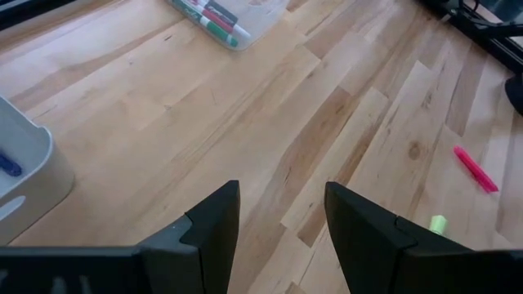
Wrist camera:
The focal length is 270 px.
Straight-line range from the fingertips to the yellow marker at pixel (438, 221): 32.6 centimeters.
